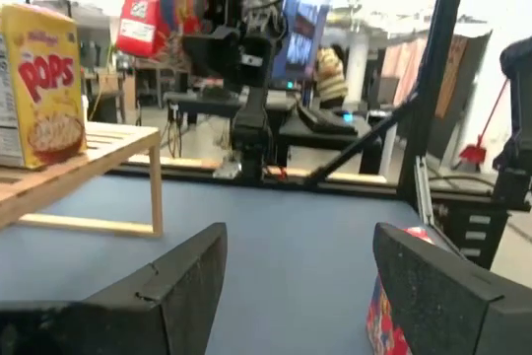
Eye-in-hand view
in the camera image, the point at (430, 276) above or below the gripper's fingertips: below
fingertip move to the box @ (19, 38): 0.194 meters to the left, 0.074 meters up, 0.153 meters forward
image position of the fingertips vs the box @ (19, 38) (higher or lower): lower
